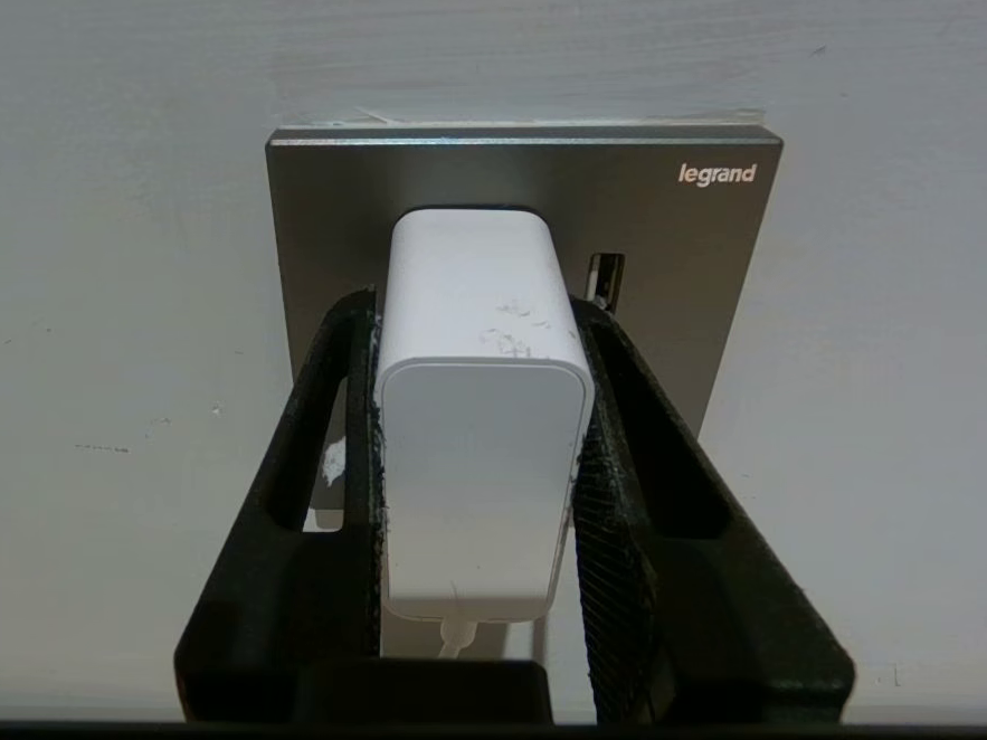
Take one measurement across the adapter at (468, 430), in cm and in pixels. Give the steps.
Actual size ≈ 2.8 cm
Endpoints: (381, 430), (586, 430)
Apparent size = 586 - 381 = 205 px
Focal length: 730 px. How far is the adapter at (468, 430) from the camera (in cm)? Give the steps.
Depth = focal length × actual size / apparent size = 730 × 2.8 / 205 = 10.0 cm
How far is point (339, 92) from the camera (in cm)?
13.6
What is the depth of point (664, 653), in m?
0.070
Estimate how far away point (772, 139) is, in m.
0.130
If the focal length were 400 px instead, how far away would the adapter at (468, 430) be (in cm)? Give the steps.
Depth = focal length × actual size / apparent size = 400 × 2.8 / 205 = 5.5 cm
